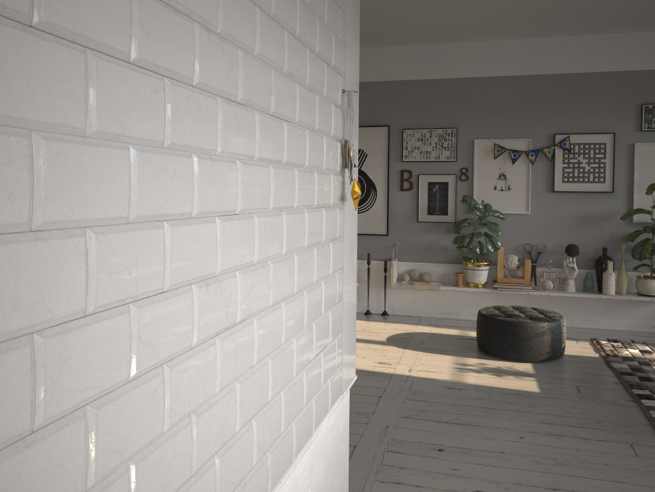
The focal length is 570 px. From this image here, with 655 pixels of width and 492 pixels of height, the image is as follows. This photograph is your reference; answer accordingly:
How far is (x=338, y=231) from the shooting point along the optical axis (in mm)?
2063

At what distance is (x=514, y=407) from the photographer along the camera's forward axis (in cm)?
371

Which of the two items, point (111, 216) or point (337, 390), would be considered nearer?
point (111, 216)

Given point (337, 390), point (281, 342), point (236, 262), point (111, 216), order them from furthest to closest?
point (337, 390), point (281, 342), point (236, 262), point (111, 216)

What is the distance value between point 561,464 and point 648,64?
14.4 feet

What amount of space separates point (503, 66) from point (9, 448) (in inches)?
240

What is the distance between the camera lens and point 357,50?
226 cm

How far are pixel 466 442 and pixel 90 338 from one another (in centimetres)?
281

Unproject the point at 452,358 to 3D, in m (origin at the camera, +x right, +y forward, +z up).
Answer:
(1.04, 4.79, -0.93)

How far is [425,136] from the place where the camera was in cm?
618

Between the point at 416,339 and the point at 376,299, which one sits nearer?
the point at 416,339

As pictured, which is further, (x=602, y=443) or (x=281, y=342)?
(x=602, y=443)

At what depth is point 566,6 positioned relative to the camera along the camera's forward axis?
4.79m

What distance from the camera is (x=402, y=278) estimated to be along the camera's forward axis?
20.6 feet

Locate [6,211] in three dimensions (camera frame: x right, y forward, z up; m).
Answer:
(-0.35, 0.62, 0.04)

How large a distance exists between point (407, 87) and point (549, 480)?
4.46 meters

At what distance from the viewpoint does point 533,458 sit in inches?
119

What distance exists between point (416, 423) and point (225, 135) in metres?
2.74

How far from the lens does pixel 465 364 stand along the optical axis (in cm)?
463

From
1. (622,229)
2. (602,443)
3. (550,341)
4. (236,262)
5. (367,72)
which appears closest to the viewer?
(236,262)

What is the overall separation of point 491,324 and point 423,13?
2811mm

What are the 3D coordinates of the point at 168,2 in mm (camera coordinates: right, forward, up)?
(-265, 921, 406)

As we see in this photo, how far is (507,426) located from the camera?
3.42m
